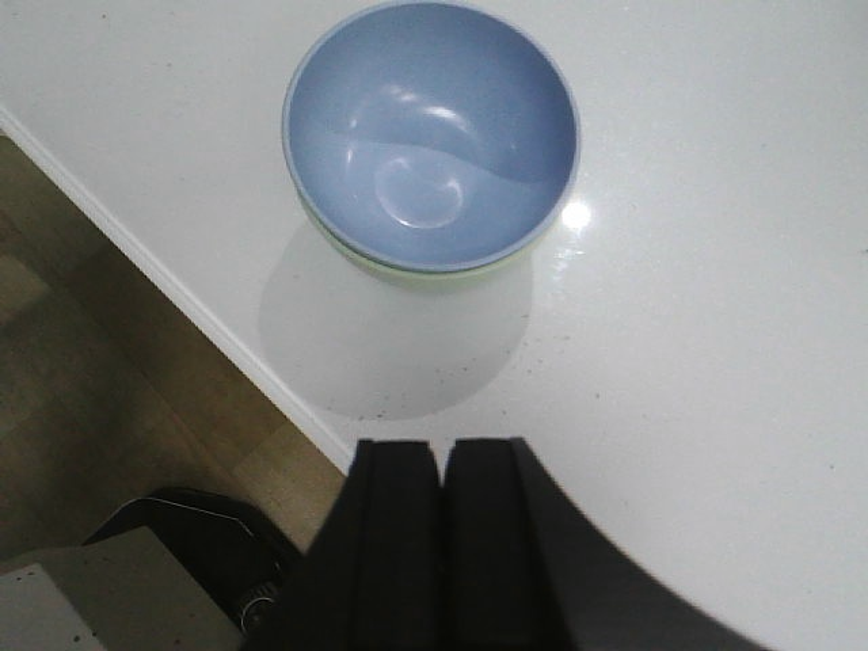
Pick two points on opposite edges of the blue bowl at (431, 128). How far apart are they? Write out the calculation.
True size ≈ 13.6 cm
Edges: (284, 137), (577, 137)
Size in pixels = 577 - 284 = 293 px
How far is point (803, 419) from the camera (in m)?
0.335
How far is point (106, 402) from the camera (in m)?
1.168
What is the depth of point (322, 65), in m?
0.319
